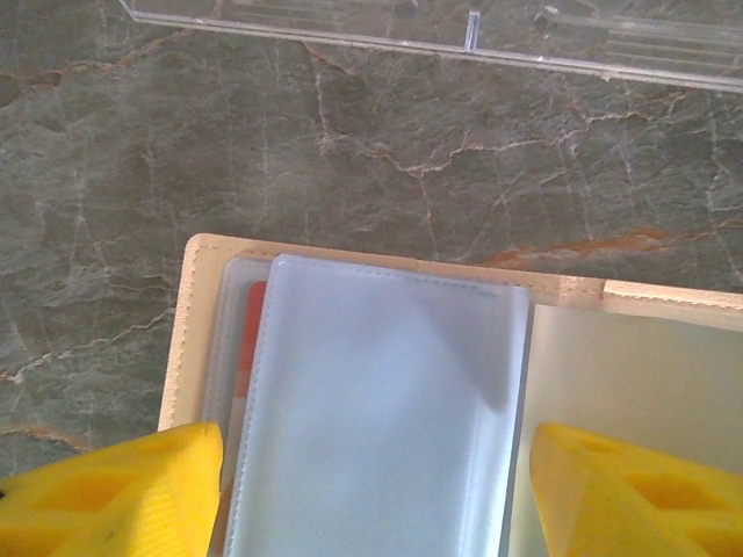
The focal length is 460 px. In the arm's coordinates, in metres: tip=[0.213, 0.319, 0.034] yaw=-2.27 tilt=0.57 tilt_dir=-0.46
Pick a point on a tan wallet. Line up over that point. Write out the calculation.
Tan wallet: pixel (208, 304)
Where the gripper would land: (385, 432)
Offset right in the image ~ -0.048 m
Offset up in the image ~ 0.030 m
Image right, in the arm's axes = (cos(yaw), sin(yaw)) = (cos(-2.27), sin(-2.27)) = (-0.644, -0.765)
Image up, in the arm's axes = (-sin(yaw), cos(yaw)) = (0.765, -0.644)
Move = offset right * image right + offset up * image up = -0.048 * (-0.644, -0.765) + 0.030 * (0.765, -0.644) = (0.054, 0.017) m
Goal = tip + move = (0.213, 0.319) + (0.054, 0.017) = (0.267, 0.336) m
Length of the move = sqrt(0.054**2 + 0.017**2) = 0.057 m
Lined up already (within 0.02 m)? 0.057 >= 0.02, so no
